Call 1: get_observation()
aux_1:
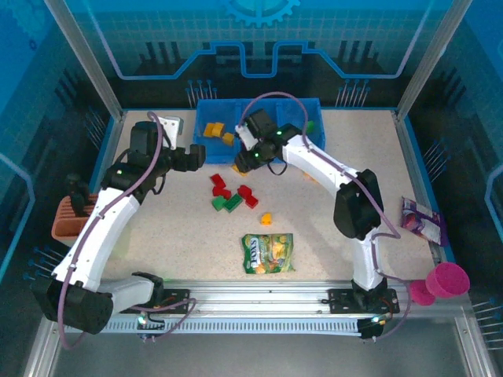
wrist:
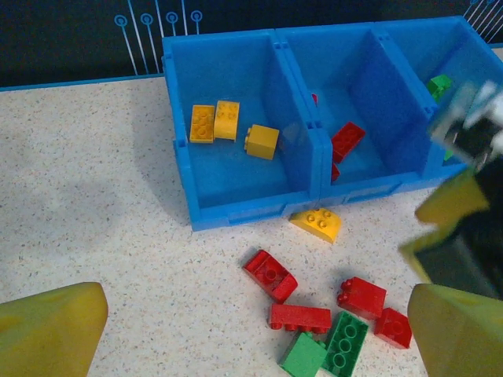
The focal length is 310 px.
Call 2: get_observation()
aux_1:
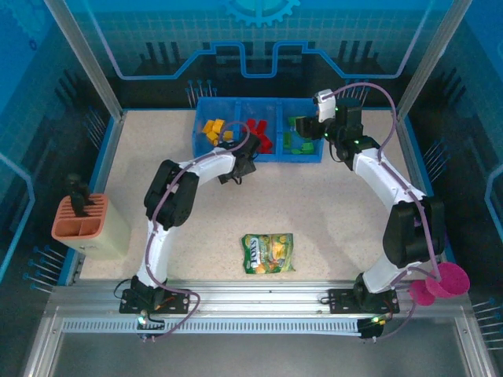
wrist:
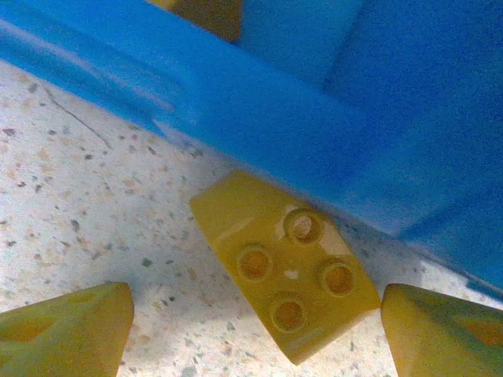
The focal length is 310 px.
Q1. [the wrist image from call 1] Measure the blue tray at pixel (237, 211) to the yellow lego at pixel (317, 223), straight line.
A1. 11.0cm

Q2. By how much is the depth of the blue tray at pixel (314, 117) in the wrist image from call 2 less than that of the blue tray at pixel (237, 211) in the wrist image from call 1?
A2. 30.0cm

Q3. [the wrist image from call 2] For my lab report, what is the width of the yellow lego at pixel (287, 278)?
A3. 3.1cm

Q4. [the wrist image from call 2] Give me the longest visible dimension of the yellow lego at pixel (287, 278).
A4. 5.5cm

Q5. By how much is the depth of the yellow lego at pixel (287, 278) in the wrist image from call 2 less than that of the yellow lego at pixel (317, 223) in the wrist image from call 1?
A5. 30.4cm

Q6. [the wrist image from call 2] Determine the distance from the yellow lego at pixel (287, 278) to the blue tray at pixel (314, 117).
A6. 5.3cm

